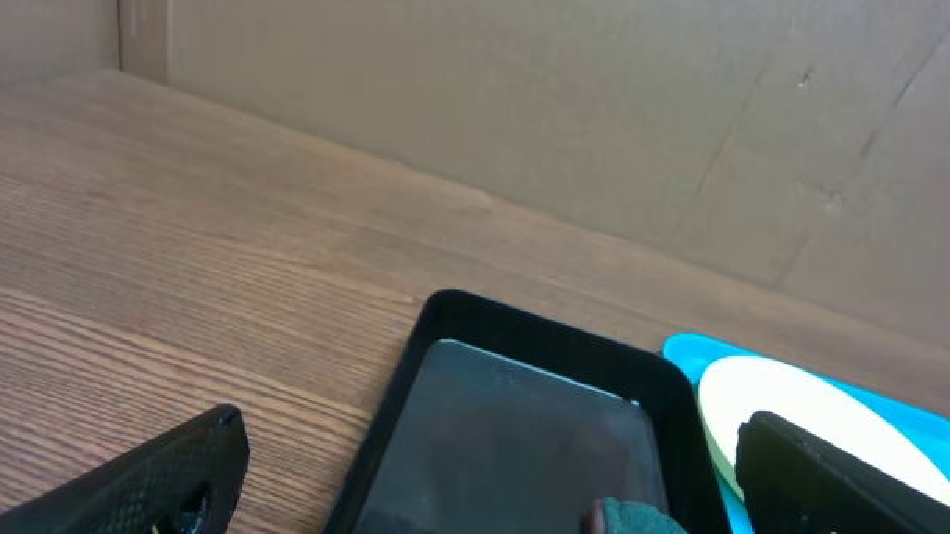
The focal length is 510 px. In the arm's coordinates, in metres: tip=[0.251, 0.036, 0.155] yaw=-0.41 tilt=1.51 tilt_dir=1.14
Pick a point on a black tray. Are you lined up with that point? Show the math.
Black tray: pixel (463, 317)
Going straight down, the gripper lands: below the picture
Gap right in the picture ≈ 0.022 m
Gap up in the picture ≈ 0.223 m
Picture right, in the arm's axes = (cos(yaw), sin(yaw)) = (cos(-0.41), sin(-0.41)) = (0.917, -0.399)
Picture up, in the arm's axes = (-sin(yaw), cos(yaw)) = (0.399, 0.917)
Move = gap right × picture right + gap up × picture up = 0.022 × (0.917, -0.399) + 0.223 × (0.399, 0.917) = (0.109, 0.196) m
Goal = tip + move = (0.251, 0.036) + (0.109, 0.196) = (0.360, 0.232) m
Length of the move = √(0.109² + 0.196²) = 0.224 m
Lined up (within 0.02 m)? 0.224 ≥ 0.02, so no
